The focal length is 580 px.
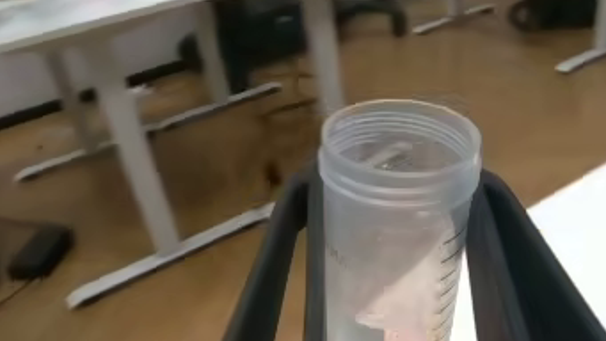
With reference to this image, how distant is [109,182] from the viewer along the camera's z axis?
7.155ft

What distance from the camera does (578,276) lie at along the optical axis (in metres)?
0.37

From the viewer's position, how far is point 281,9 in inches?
124.48

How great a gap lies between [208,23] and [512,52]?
1.40 metres

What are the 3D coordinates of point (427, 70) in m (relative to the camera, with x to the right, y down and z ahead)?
(0.577, -0.460, 2.639)

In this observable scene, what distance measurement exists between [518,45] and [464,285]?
265.8 centimetres

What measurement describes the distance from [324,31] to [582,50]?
1.53m

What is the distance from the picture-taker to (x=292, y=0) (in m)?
3.24

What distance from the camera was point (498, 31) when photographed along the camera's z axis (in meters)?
2.96

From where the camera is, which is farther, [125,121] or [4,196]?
[4,196]

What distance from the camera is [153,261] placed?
1.64m

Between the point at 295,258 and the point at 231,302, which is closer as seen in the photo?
the point at 231,302

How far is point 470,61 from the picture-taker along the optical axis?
8.763ft

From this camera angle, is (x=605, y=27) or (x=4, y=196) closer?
(x=4, y=196)

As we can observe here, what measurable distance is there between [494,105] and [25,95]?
222.1 centimetres

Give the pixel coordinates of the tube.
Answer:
(398, 315)

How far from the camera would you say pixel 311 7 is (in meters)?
1.62

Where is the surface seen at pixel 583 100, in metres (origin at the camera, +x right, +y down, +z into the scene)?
(1.080, -0.270, 2.144)
